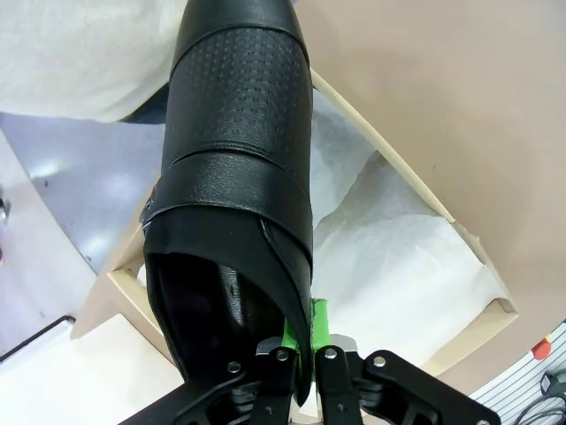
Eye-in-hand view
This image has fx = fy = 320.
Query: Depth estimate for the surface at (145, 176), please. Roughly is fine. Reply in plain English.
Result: In camera coordinates, the surface at (145, 176) has a depth of 1.57 m.
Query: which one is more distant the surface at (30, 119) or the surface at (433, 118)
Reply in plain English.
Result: For the surface at (30, 119) versus the surface at (433, 118), the deeper object is the surface at (30, 119).
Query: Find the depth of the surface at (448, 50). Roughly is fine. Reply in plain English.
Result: The surface at (448, 50) sits 0.30 m from the camera.
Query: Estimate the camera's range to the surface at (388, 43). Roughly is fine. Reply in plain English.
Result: The surface at (388, 43) is at a depth of 0.32 m.
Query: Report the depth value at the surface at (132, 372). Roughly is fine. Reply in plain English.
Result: The photo places the surface at (132, 372) at a depth of 0.47 m.
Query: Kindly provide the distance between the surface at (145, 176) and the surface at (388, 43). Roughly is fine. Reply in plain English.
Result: Straight-line distance, the surface at (145, 176) to the surface at (388, 43): 1.51 m.
